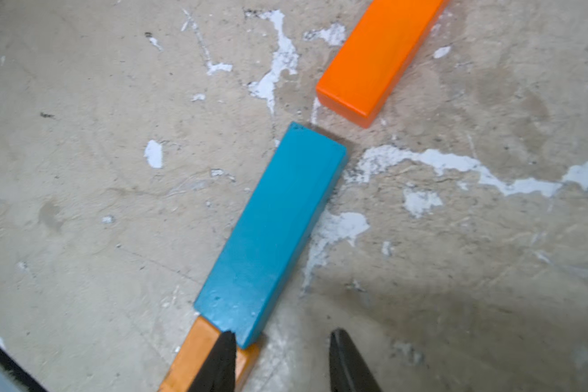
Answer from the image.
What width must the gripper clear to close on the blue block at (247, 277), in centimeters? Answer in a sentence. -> Edge to edge, the blue block at (247, 277) spans 3.0 cm.
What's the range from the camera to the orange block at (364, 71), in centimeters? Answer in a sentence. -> Measured from the camera, the orange block at (364, 71) is 13.9 cm away.
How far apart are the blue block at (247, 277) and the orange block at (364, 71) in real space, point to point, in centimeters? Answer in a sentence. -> The Euclidean distance from the blue block at (247, 277) to the orange block at (364, 71) measures 10.0 cm.
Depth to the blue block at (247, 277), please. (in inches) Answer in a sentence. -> From where the picture was taken, the blue block at (247, 277) is about 5.1 in away.
